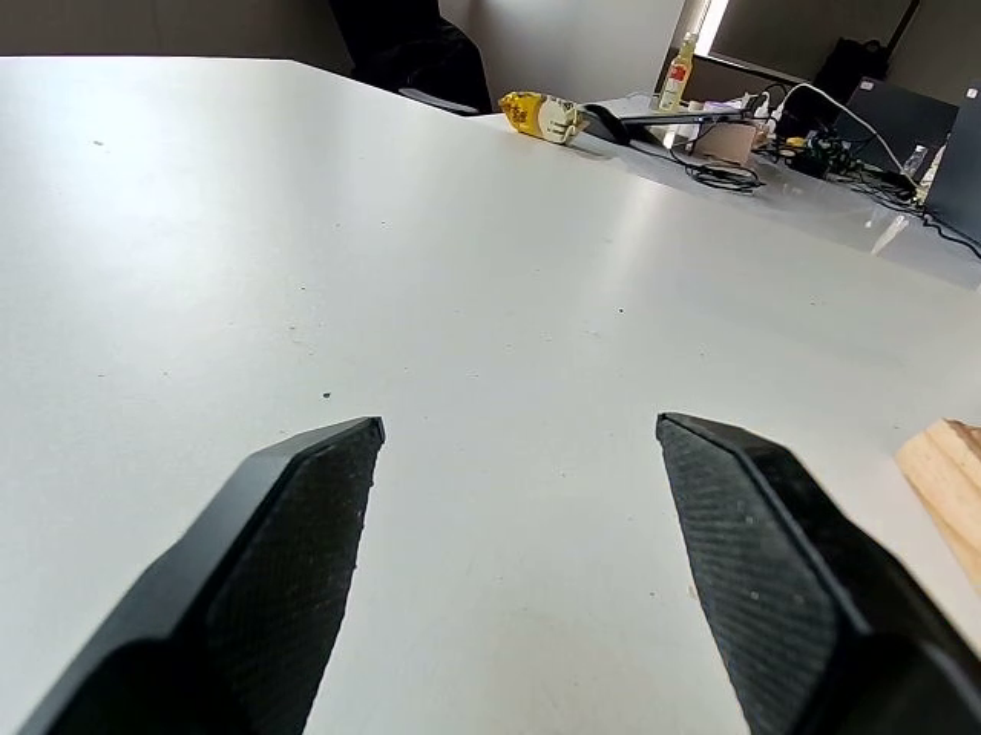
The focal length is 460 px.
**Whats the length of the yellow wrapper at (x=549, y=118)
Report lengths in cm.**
Approximately 10cm

